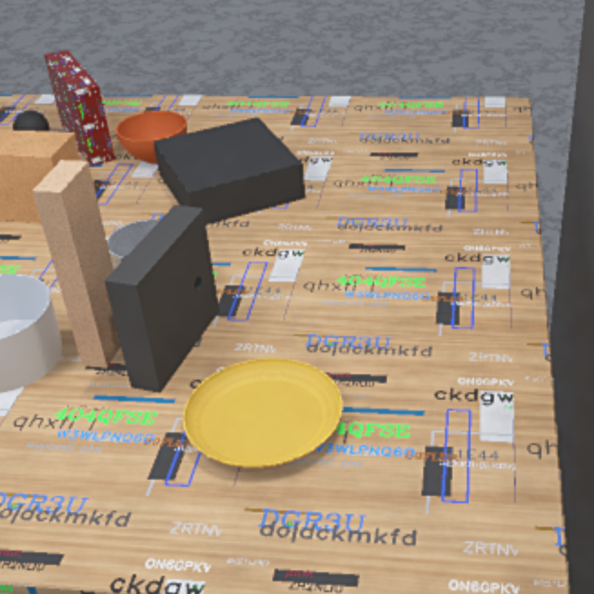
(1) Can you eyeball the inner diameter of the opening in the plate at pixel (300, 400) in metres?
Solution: 0.160 metres.
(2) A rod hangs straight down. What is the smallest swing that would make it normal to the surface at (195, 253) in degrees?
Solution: 90°.
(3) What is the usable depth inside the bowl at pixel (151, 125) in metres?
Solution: 0.048 metres.
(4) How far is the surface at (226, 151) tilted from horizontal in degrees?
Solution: 0°.
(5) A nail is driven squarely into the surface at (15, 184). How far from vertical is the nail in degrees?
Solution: 90°.
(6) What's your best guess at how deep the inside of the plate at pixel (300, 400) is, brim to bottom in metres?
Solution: 0.014 metres.
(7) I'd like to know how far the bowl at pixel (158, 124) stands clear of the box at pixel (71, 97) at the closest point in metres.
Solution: 0.012 metres.
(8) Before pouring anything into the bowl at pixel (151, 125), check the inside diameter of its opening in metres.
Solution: 0.104 metres.
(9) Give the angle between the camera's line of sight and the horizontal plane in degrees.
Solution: 35°.
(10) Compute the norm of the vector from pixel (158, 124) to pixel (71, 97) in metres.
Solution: 0.141 metres.
